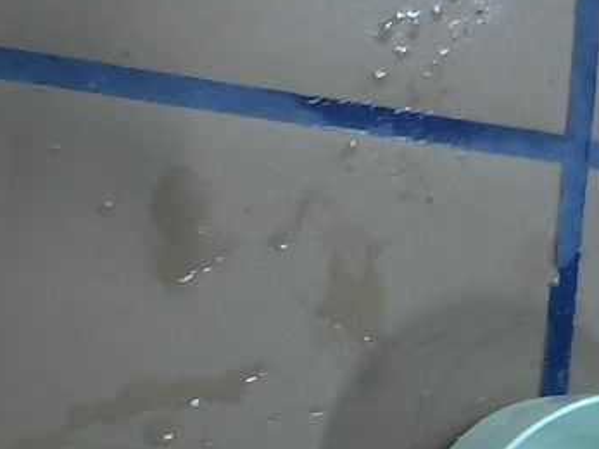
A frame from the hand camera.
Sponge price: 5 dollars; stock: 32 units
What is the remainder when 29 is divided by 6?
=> The remainder is 5.
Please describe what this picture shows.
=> The picture shows a brownish-grey surface marked with strips of blue tape and spotted with wet patches and droplets, with part of a pale green rounded object at the lower right.
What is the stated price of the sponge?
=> 5 dollars
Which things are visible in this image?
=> Strips of blue tape, wet patches and droplets on a brownish-grey surface, and part of a pale green rounded object are visible.
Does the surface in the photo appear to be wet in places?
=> Yes, it does.
Give me the depth of the spot at (x=180, y=287). Don't use digits.
=> twenty-five centimetres
